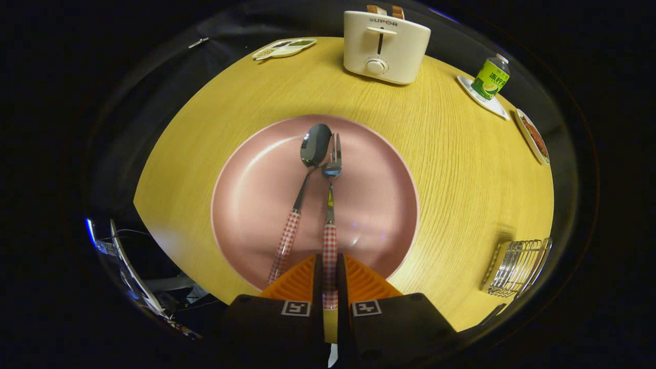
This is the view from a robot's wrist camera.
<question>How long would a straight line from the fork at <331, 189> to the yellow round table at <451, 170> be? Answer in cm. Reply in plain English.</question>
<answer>Estimated: 15.5cm.</answer>
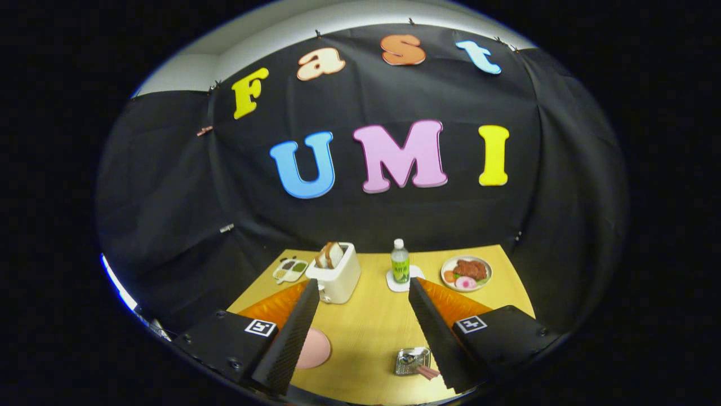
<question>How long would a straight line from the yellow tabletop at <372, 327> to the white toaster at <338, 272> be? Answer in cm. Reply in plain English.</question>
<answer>Estimated: 23.9cm.</answer>
